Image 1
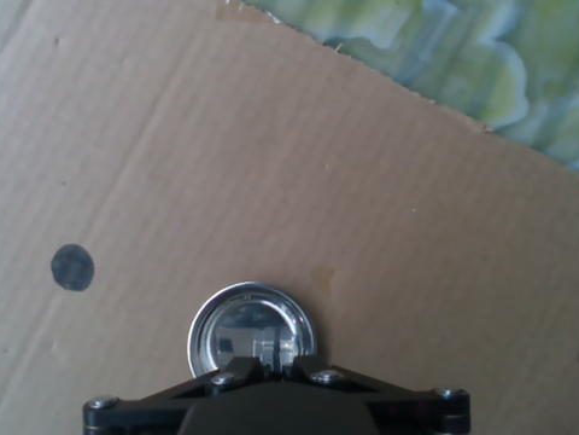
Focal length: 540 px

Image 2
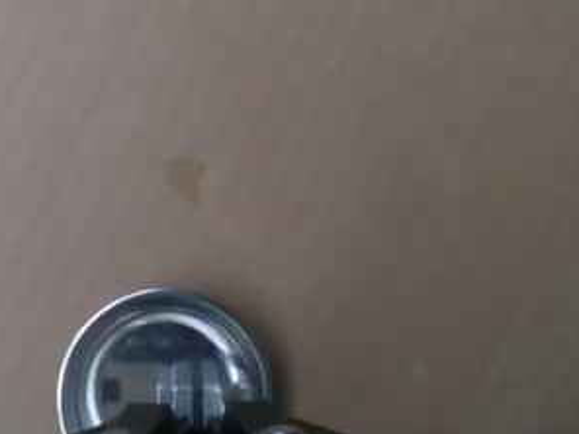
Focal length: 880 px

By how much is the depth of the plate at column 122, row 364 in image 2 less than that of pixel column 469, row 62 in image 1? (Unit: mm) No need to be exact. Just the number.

39

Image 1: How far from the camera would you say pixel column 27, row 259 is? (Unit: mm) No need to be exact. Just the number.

274

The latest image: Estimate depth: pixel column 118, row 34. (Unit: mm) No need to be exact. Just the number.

258

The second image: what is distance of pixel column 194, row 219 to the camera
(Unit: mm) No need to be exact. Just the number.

263

